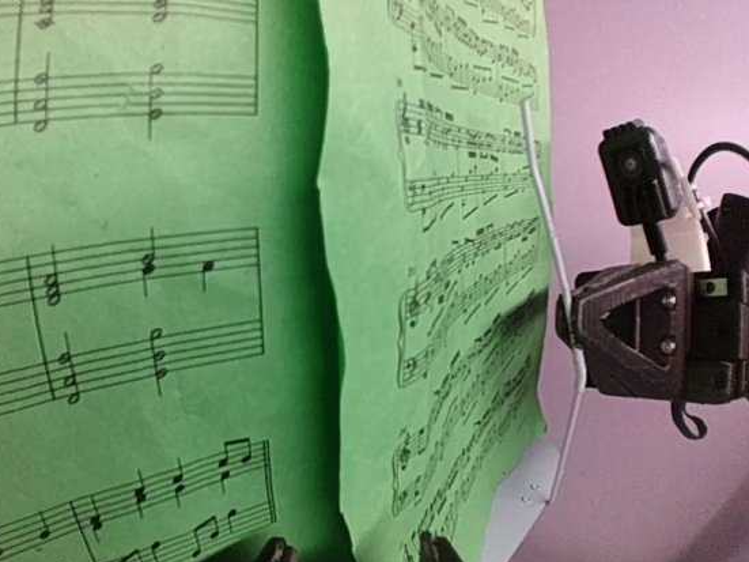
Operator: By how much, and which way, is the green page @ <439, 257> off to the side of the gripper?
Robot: 24 mm to the right to line up with the green page @ <439, 257>.
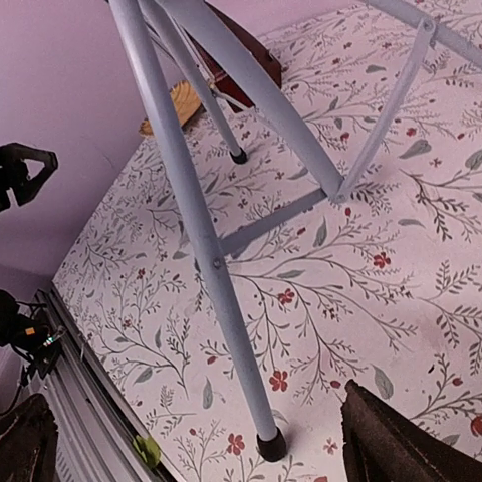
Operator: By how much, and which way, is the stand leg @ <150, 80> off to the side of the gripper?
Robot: 20 mm to the left to line up with the stand leg @ <150, 80>.
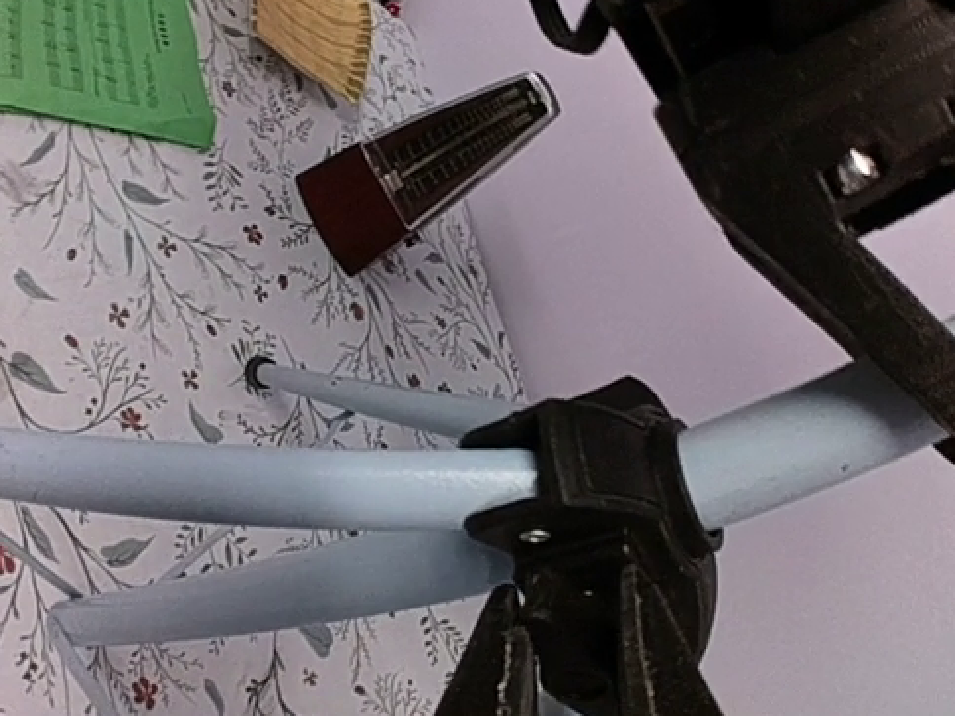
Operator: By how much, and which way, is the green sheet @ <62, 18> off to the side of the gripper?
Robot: 322 mm to the left to line up with the green sheet @ <62, 18>.
